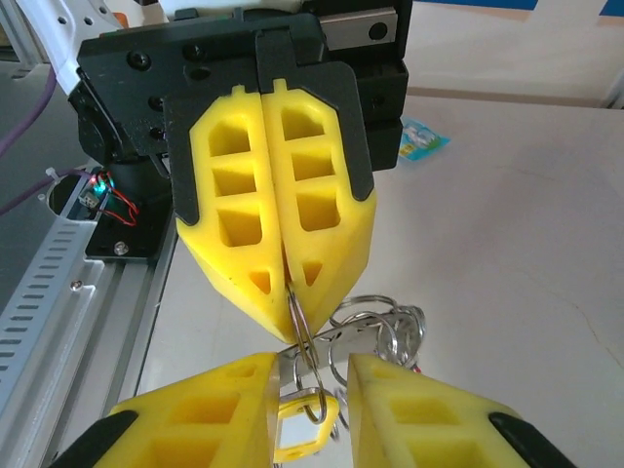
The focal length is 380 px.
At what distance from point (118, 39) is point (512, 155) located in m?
0.558

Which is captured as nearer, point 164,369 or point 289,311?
point 289,311

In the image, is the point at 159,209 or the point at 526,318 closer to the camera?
the point at 526,318

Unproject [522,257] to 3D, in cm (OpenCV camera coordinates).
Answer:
(23.3, 2.6, 41.8)

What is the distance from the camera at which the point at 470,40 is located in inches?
24.57

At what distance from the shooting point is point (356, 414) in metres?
0.081

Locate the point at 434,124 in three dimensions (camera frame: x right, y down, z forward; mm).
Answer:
(191, -168, 586)

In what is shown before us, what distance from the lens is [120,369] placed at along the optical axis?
30.7cm

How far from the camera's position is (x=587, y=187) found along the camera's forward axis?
512 mm

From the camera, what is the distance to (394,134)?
151 mm

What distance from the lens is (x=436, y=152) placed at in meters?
0.536

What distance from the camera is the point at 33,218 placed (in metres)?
0.402

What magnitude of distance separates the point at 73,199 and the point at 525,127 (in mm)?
644

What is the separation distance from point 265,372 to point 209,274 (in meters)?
0.032

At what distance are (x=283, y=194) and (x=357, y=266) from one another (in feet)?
0.089

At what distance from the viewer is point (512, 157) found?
54.5 centimetres

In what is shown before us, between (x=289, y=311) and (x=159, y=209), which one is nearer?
(x=289, y=311)

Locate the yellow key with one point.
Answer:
(304, 422)
